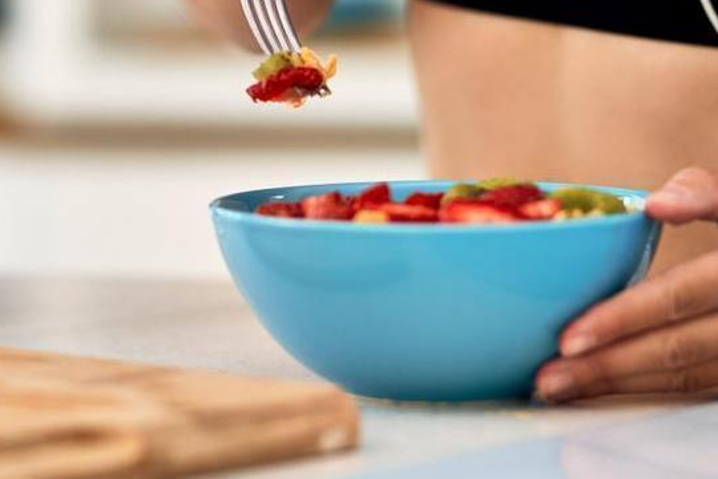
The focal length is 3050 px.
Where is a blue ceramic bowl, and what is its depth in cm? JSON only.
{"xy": [424, 290], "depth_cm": 118.6}
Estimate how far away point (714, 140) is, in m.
1.592
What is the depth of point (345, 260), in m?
1.191
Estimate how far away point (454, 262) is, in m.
1.180
